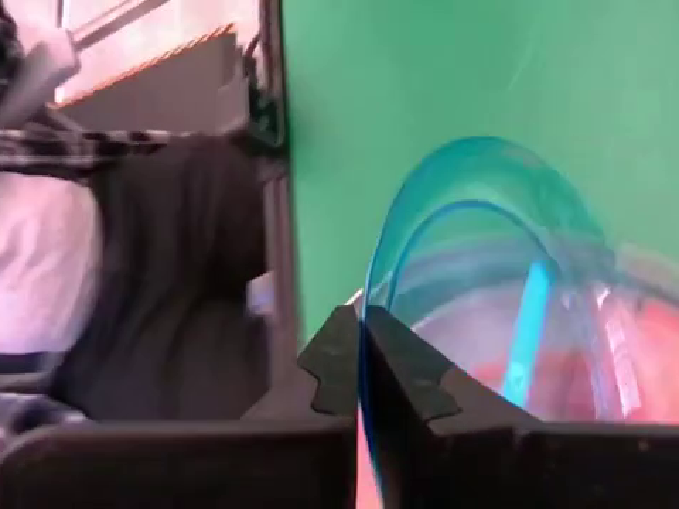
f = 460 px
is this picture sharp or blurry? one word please blurry
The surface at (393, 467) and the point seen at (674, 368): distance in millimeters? 210 mm
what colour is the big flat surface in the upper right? it's a plain green surface.
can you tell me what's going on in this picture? a dark gripper is at a see-through teal curved item over a green surface, with rounded pale and reddish shapes behind it and dark and white fabric-like stuff off to the left.
